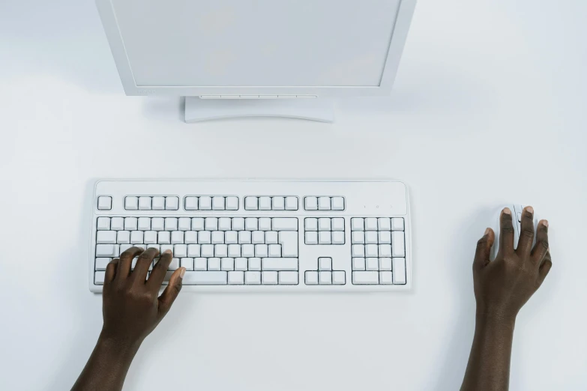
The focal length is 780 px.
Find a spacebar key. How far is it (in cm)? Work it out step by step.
Position in the image: (205, 278)
Endpoints: (184, 278), (226, 277)
Size in the image = √((226 - 184)² + (278 - 277)²) = 42 px
Actual size ≈ 5.9 cm
Distance from the camera = focal length · actual size / size in the image = 780 · 5.9 / 42 = 109.6 cm
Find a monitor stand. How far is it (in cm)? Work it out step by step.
Position in the image: (259, 108)
Endpoints: (185, 108), (333, 108)
Size in the image = 333 - 185 = 148 px
Actual size ≈ 21.3 cm
Distance from the camera = focal length · actual size / size in the image = 780 · 21.3 / 148 = 112.3 cm
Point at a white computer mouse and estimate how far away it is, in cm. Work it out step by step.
Position in the image: (516, 225)
Endpoints: (492, 258), (522, 205)
Size in the image = √((522 - 492)² + (258 - 205)²) = 61 px
Actual size ≈ 8.8 cm
Distance from the camera = focal length · actual size / size in the image = 780 · 8.8 / 61 = 112.5 cm
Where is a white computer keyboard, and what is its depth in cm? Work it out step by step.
Position in the image: (260, 231)
Endpoints: (91, 222), (408, 240)
Size in the image = √((408 - 91)² + (240 - 222)²) = 318 px
Actual size ≈ 44.1 cm
Distance from the camera = focal length · actual size / size in the image = 780 · 44.1 / 318 = 108.2 cm
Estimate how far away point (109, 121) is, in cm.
113.2
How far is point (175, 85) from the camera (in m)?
1.027
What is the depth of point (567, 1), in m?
1.176
